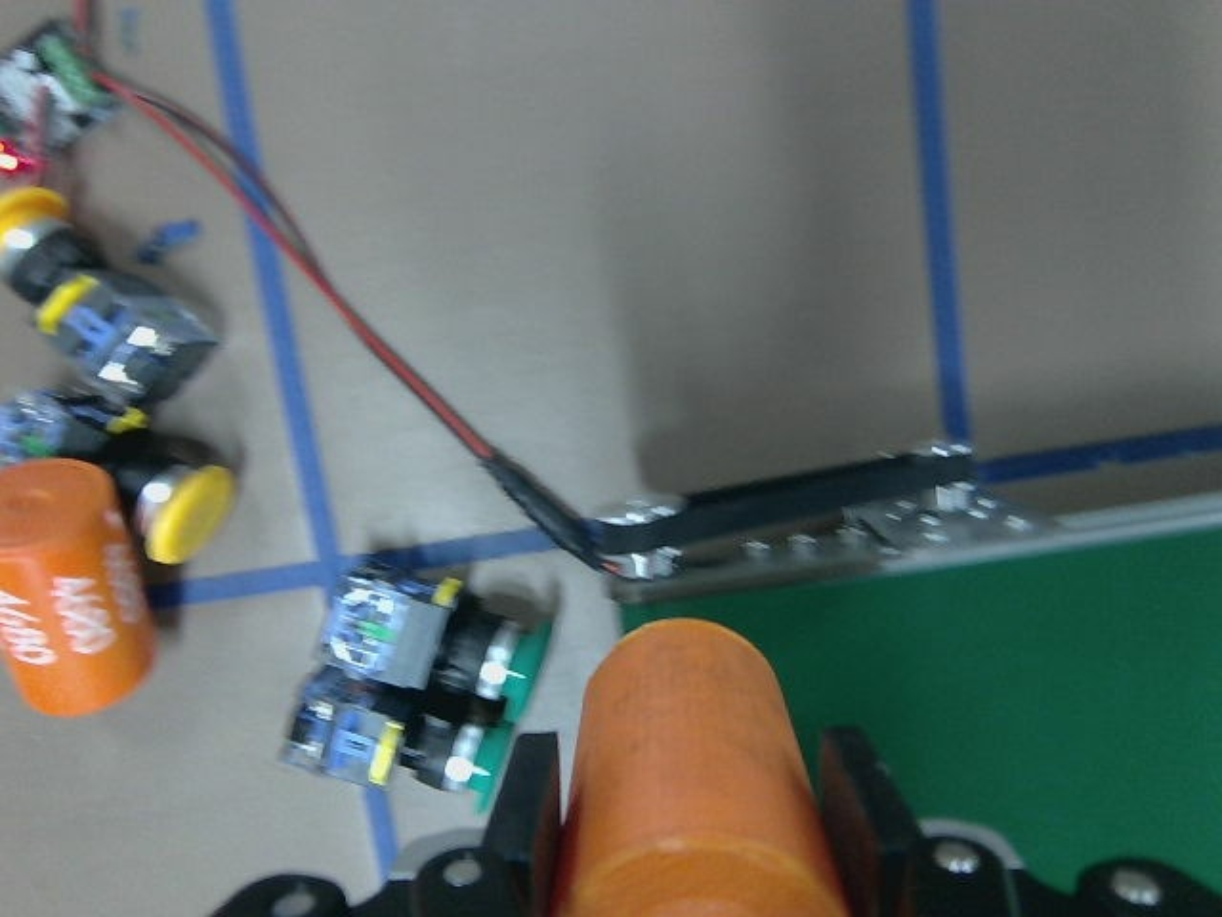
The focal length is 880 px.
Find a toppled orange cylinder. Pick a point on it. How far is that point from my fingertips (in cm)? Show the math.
Where the fingertips would meet: pixel (684, 778), depth ~ 16.0 cm
Toppled orange cylinder: pixel (79, 639), depth ~ 29.8 cm
Ahead = object depth - fingertip depth = 29.8 - 16.0 = 13.8 cm
Right of the fingertips ~ -19.5 cm
Down from the fingertips ~ 0.3 cm
Straight-line distance = sqrt(ahead**2 + right**2 + down**2) = sqrt(13.8**2 + (-19.5)**2 + 0.3**2) = 23.9 cm
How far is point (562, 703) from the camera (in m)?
0.35
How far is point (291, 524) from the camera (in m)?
0.34
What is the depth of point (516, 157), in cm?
31.9
